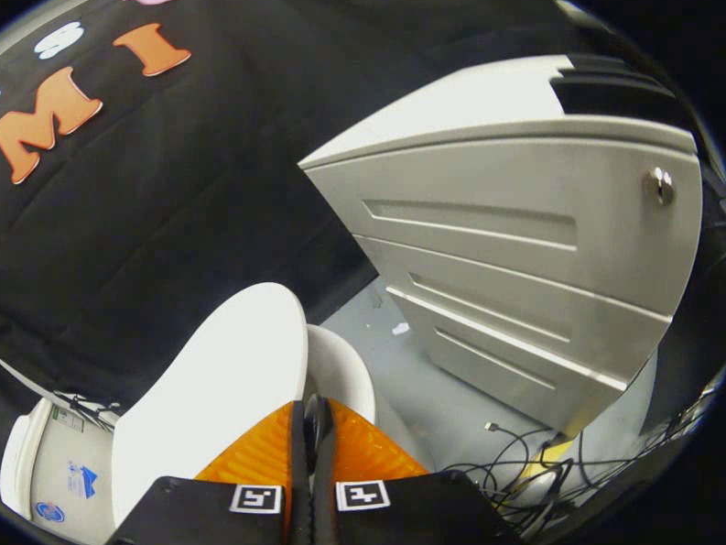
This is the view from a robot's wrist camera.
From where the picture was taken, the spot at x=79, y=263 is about 64.3 cm away.
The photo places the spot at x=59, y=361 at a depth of 67.5 cm.
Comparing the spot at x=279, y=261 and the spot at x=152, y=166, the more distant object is the spot at x=279, y=261.
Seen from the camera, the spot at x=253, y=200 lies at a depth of 92.8 cm.
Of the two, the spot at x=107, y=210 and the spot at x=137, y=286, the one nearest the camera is the spot at x=107, y=210.
